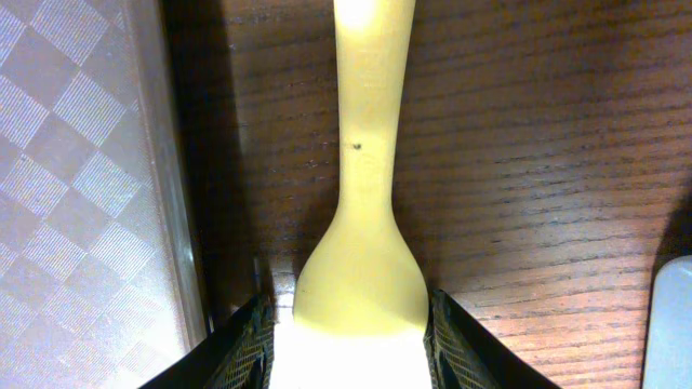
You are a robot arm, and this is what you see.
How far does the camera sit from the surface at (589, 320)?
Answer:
9.7 centimeters.
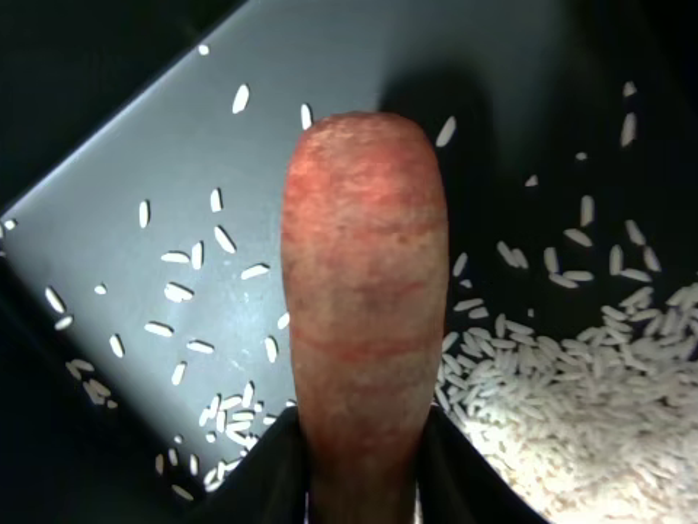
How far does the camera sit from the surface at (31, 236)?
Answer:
12.6 centimeters.
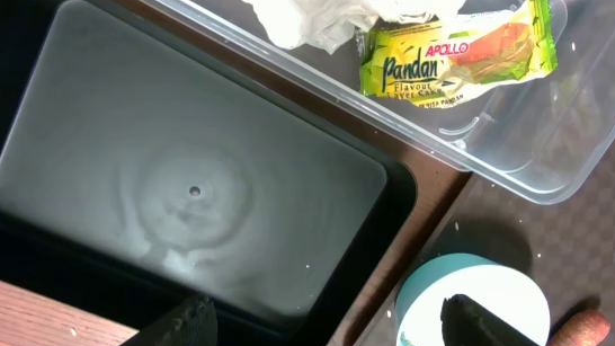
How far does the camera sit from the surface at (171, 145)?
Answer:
26.5 centimeters.
